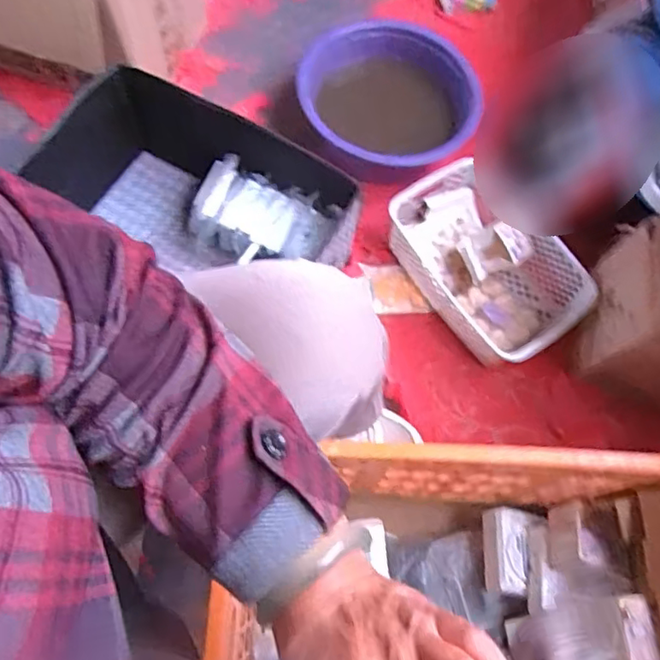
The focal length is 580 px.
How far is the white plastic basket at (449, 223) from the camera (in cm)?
89.5
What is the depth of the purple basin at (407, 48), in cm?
97.8
